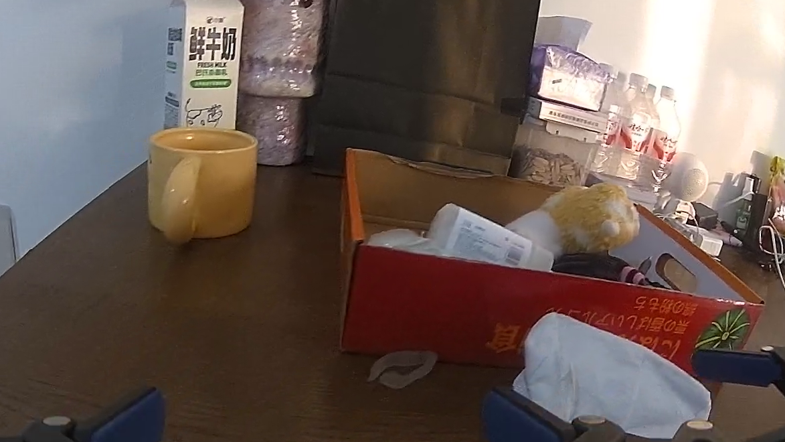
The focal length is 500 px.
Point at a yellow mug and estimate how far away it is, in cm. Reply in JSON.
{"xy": [203, 172], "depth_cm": 38.2}
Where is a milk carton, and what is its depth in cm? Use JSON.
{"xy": [207, 12], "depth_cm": 50.2}
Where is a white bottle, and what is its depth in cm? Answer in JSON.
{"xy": [460, 233], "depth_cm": 31.8}
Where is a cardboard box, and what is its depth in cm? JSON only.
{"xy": [467, 311], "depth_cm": 27.4}
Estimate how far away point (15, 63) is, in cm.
68.9
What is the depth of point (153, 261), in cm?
36.7
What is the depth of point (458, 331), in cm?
28.1
